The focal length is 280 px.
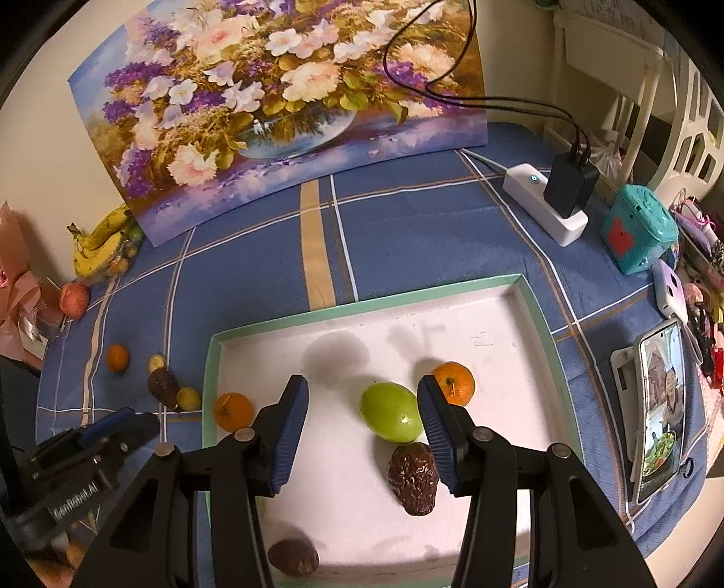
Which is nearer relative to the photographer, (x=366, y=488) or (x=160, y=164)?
(x=366, y=488)

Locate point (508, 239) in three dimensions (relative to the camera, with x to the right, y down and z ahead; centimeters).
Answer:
(15.8, -7.7, 26.0)

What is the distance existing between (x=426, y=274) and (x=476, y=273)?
0.049m

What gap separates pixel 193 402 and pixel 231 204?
29.1 centimetres

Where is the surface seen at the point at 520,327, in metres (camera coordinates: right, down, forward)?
(0.140, 0.015, 0.215)

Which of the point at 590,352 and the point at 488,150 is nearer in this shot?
the point at 590,352

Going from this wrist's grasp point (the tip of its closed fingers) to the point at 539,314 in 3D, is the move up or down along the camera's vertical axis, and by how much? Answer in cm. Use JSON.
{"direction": "up", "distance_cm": 3.3}

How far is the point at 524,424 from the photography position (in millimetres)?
178

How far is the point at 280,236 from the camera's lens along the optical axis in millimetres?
315

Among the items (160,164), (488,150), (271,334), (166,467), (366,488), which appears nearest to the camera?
(166,467)

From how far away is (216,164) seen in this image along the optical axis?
31.7 centimetres

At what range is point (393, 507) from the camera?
17.0cm

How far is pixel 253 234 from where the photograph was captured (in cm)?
33.1

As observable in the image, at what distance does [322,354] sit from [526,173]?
31.7cm

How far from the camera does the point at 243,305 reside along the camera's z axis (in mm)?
279

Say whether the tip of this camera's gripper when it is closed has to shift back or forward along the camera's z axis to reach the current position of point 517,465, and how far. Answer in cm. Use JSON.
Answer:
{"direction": "back", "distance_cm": 6.5}

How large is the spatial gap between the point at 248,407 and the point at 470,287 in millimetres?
213

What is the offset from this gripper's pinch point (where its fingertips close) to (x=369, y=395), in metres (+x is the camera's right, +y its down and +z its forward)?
(0.004, 0.022, 0.055)

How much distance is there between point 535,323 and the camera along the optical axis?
19.9cm

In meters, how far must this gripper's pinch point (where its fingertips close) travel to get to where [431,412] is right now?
0.042

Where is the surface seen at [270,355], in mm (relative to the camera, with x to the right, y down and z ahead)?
(-84, 42, 247)

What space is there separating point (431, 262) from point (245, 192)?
28.9 cm

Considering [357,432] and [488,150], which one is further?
[488,150]

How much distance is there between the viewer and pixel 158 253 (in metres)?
0.373

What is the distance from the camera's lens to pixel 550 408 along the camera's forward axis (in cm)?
17.8

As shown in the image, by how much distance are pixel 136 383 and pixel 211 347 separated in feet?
0.540

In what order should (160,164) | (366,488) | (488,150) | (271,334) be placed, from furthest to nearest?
(488,150)
(160,164)
(271,334)
(366,488)
